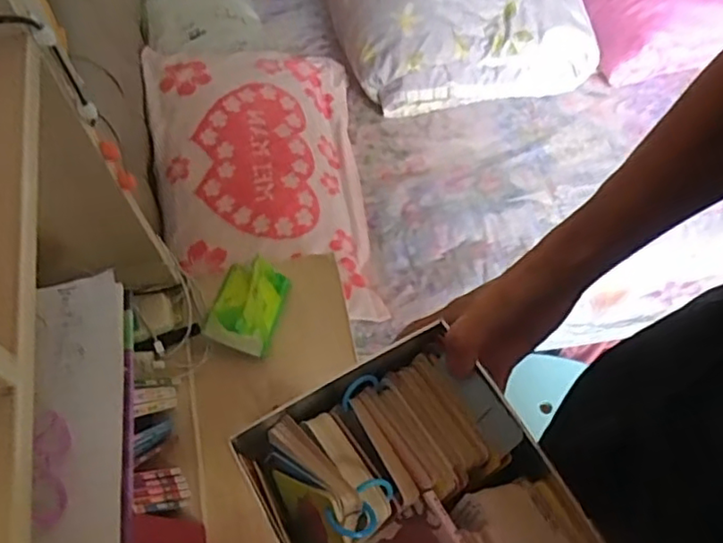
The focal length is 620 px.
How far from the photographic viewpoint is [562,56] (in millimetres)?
1497

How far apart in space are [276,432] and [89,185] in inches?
17.69

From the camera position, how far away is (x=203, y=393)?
0.825 metres

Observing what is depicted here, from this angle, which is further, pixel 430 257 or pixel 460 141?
pixel 460 141

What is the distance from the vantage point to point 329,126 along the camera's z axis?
146.8 centimetres

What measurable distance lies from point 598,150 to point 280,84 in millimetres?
749

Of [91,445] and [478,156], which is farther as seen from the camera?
[478,156]

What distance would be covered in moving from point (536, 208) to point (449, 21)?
0.453m

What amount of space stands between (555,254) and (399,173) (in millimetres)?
1003

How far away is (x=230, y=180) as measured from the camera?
1259 millimetres

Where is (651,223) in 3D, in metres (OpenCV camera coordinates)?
(0.200, -0.032, 0.443)

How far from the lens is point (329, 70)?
1547mm

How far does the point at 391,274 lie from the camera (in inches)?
50.35

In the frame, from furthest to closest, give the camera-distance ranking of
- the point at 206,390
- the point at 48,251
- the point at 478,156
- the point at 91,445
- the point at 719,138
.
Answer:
1. the point at 478,156
2. the point at 206,390
3. the point at 48,251
4. the point at 91,445
5. the point at 719,138

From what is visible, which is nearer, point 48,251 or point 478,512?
point 478,512

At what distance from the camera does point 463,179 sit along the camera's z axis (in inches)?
55.96

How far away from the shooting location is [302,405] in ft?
1.463

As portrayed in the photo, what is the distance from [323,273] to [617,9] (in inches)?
39.97

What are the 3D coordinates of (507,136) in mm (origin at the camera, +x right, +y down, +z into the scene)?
(334, -304, 1489)

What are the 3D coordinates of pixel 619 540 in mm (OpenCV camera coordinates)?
(210, 219, 489)

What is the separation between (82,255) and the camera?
0.762 metres

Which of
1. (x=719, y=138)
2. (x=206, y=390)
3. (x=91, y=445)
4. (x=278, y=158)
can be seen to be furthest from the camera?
(x=278, y=158)

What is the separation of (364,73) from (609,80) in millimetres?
576
